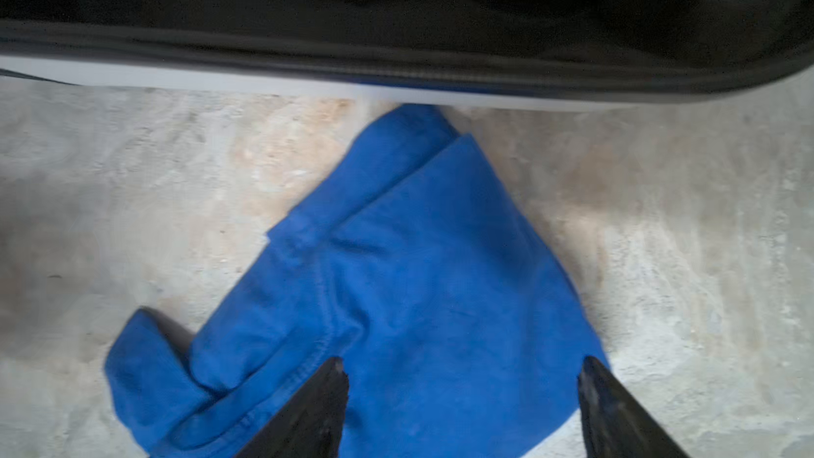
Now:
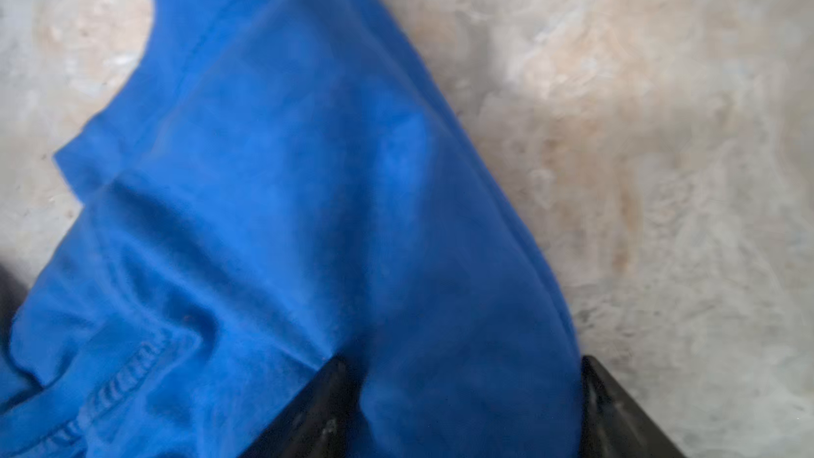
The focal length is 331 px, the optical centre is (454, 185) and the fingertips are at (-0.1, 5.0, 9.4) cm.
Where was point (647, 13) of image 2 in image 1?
[604, 164]
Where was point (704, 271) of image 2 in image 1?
[638, 282]
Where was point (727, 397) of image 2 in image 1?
[654, 345]
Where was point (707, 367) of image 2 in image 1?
[644, 330]
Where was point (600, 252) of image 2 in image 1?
[589, 275]
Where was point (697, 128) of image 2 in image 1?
[629, 214]
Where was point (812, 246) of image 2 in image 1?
[682, 267]
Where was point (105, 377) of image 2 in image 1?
[293, 367]
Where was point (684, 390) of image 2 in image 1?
[634, 344]
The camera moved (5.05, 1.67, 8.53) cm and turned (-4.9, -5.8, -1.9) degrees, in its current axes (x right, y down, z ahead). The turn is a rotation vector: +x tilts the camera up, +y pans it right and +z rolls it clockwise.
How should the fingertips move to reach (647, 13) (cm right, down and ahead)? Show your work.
Match in image 1: (604, 164)
Lens distortion: small
Corrected for the turn = (604, 164) rotated by (4.9, 5.8, 1.9) degrees = (649, 139)
Parallax in y = 139 - 13 = 126 px
Pixels from centre = 139 - 185 = -46 px
Depth = (focal length * move down - pixels from centre * move ahead) / parallax = (331 * 1.67 - (-46) * 8.53) / 126 = (552.77 - (-392.38)) / 126 = 945.15 / 126 = 7.5 cm
Right of the camera ≈ 4.4 cm
Down from the camera ≈ -3.7 cm
From the fingertips = (right, down, depth) - fingertips = (4.4, -3.7, 7.5) - (-0.1, 5.0, 9.4) = (4.5, -8.7, -1.9) cm
Would the fingertips close on that exact spot? no
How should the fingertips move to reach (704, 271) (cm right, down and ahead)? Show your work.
Match in image 1: (638, 282)
Lens distortion: small
Corrected for the turn = (638, 282) rotated by (4.9, 5.8, 1.9) degrees = (677, 264)
Parallax in x = 677 - 704 = -27 px
Pixels from centre = 677 - 454 = 223 px
Depth = (focal length * move right - pixels from centre * move ahead) / parallax = (331 * 5.05 - 223 * 8.53) / (-27) = (1671.55 - 1902.19) / (-27) = -230.64 / (-27) = 8.5 cm
Right of the camera = (x - centre x) * depth / focal length = (704 - 454) * 8.5 / 331 = 6.4 cm
Down from the camera = (y - centre y) * depth / focal length = (271 - 185) * 8.5 / 331 = 2.2 cm
From the fingertips = (right, down, depth) - fingertips = (6.4, 2.2, 8.5) - (-0.1, 5.0, 9.4) = (6.5, -2.8, -0.9) cm
Would the fingertips close on that exact spot? no
